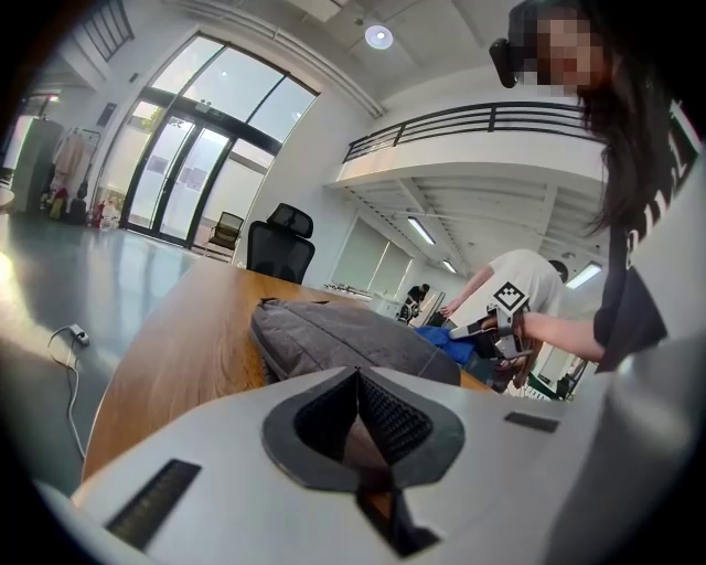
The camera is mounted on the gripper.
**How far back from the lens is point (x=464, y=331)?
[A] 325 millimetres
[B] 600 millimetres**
[A] 325 millimetres

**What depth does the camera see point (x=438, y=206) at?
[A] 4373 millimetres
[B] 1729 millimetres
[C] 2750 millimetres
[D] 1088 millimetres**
[C] 2750 millimetres

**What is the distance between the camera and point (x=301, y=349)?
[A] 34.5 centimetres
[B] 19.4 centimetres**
[B] 19.4 centimetres

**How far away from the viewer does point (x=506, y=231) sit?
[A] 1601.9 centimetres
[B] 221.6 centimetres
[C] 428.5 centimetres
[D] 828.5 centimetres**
[B] 221.6 centimetres

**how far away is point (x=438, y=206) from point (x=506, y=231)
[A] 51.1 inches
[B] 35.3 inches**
[A] 51.1 inches

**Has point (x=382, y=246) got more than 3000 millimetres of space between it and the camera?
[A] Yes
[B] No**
[A] Yes

